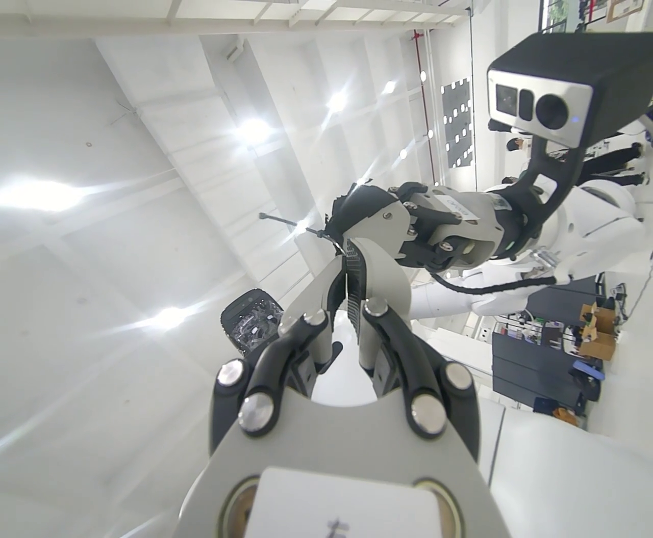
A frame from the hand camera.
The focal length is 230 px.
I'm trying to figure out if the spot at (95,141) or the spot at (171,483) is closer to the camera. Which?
The spot at (95,141) is the nearer one.
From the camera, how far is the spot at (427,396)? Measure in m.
It's 0.06 meters away.
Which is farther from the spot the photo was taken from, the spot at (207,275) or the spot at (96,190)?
The spot at (207,275) is farther.
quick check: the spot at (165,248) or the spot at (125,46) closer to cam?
Looks like the spot at (125,46).
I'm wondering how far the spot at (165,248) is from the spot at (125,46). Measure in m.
~1.63 meters
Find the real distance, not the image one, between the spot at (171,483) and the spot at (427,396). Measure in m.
About 4.19 meters.
